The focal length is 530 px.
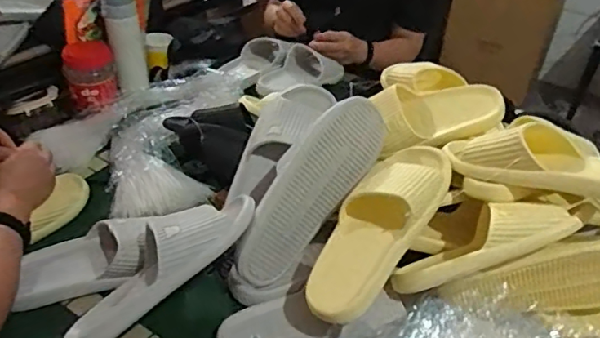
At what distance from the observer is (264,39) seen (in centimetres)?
119.1

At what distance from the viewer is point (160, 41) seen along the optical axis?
1106mm

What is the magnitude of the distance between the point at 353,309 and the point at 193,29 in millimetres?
869

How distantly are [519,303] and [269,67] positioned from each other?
0.729 meters

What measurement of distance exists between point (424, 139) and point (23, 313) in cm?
56.9

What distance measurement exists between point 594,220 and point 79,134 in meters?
0.825

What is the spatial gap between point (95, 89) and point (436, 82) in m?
0.609

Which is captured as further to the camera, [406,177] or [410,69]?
[410,69]

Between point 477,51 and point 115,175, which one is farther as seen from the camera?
point 477,51

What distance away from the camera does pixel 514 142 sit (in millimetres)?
625

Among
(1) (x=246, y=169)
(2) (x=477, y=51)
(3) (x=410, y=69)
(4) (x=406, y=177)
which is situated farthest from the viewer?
(2) (x=477, y=51)

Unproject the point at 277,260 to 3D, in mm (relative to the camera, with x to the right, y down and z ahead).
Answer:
(-29, 117, 684)

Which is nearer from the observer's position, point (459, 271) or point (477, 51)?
point (459, 271)

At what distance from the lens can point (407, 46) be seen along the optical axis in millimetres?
1335

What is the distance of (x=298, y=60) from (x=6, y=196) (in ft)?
2.315

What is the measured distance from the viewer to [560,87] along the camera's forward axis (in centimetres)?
228.8

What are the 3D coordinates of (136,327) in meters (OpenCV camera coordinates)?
(-0.200, 0.194, 0.650)

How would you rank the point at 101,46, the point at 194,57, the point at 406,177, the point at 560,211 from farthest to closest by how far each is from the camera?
the point at 194,57 > the point at 101,46 > the point at 406,177 > the point at 560,211

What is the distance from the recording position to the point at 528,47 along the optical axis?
86.59 inches

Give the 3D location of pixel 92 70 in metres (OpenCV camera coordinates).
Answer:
(-0.375, -0.178, 0.960)

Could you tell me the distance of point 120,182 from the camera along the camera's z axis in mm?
829

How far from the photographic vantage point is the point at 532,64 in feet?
7.275

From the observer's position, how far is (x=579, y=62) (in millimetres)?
2249
